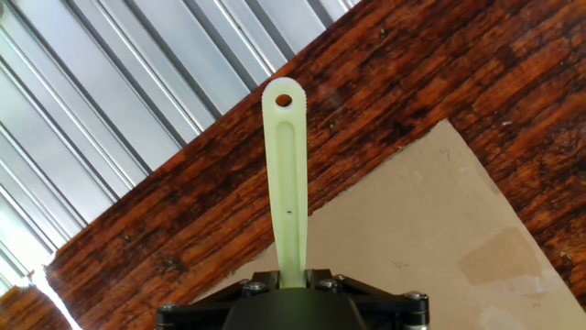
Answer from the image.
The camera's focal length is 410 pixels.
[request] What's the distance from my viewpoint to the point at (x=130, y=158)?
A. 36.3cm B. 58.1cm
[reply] A.
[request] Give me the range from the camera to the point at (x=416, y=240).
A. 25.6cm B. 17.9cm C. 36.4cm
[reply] C.
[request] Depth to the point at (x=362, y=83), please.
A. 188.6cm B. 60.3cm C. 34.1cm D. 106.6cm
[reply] C.
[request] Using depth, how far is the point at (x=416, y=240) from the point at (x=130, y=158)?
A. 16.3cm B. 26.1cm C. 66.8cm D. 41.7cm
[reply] B.
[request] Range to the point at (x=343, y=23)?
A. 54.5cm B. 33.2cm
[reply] B.
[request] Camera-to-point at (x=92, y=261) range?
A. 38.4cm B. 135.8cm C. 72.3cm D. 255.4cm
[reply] A.
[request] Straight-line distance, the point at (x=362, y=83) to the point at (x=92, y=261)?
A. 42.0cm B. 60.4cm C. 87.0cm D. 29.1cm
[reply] D.
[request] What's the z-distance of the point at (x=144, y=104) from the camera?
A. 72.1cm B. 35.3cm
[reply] B.
